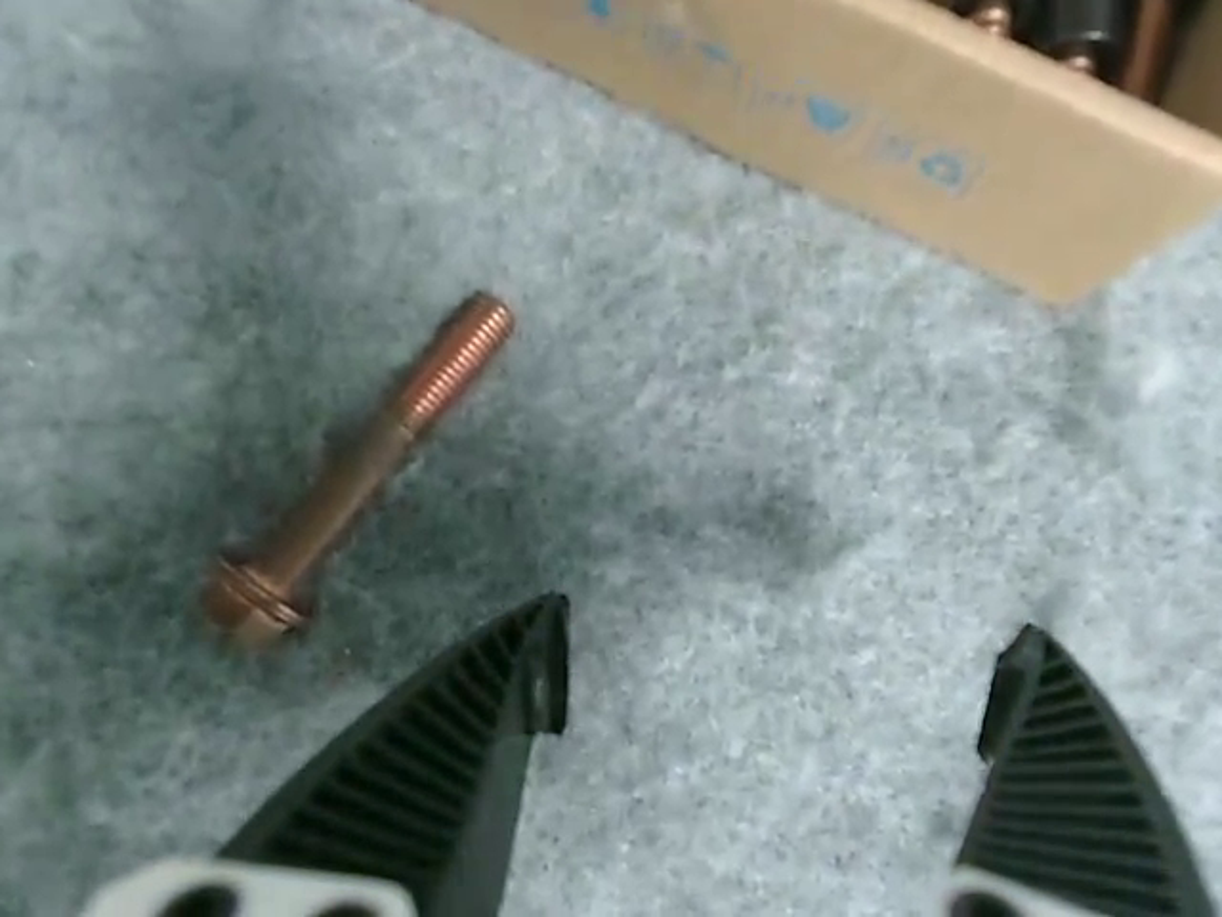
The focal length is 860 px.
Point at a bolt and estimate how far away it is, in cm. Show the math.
Location: (363, 478)
Edges: (223, 629), (513, 327)
Apparent size = √((513 − 223)² + (629 − 327)²) = 419 px
Physical size ≈ 7.3 cm
Depth = focal length × physical size ÷ apparent size = 860 × 7.3 ÷ 419 = 15.0 cm
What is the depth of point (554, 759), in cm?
15.1
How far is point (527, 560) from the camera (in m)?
0.157
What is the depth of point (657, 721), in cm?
15.3
